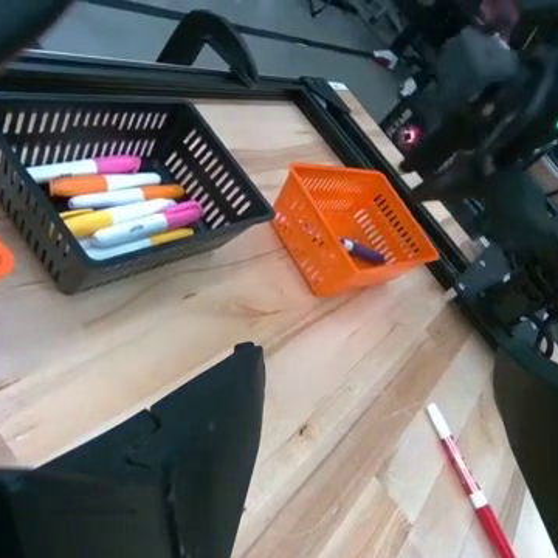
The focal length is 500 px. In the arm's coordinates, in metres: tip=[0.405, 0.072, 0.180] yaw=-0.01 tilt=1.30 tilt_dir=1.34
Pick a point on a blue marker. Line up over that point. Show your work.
Blue marker: at (375, 254)
Going straight down, the gripper lands: below the image
Gap right in the image ~ 0.154 m
Gap up in the image ~ 0.341 m
Image right, in the arm's axes = (cos(yaw), sin(yaw)) = (cos(-0.01), sin(-0.01)) = (1.000, -0.010)
Image up, in the arm's axes = (-sin(yaw), cos(yaw)) = (0.010, 1.000)
Move = gap right * image right + gap up * image up = 0.154 * (1.000, -0.010) + 0.341 * (0.010, 1.000) = (0.157, 0.339) m
New position = tip + move = (0.405, 0.072) + (0.157, 0.339) = (0.562, 0.411) m
Length of the move = sqrt(0.157**2 + 0.339**2) = 0.374 m
Lined up to begin with (within 0.02 m)? 0.374 >= 0.02, so no
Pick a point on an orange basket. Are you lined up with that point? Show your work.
Orange basket: at (338, 202)
Going straight down, the gripper lands: below the image
Gap right in the image ~ 0.099 m
Gap up in the image ~ 0.376 m
Image right, in the arm's axes = (cos(yaw), sin(yaw)) = (cos(-0.01), sin(-0.01)) = (1.000, -0.010)
Image up, in the arm's axes = (-sin(yaw), cos(yaw)) = (0.010, 1.000)
Move = gap right * image right + gap up * image up = 0.099 * (1.000, -0.010) + 0.376 * (0.010, 1.000) = (0.103, 0.375) m
New position = tip + move = (0.405, 0.072) + (0.103, 0.375) = (0.508, 0.447) m
Length of the move = sqrt(0.103**2 + 0.375**2) = 0.389 m
Lined up (within 0.02 m)? 0.389 >= 0.02, so no
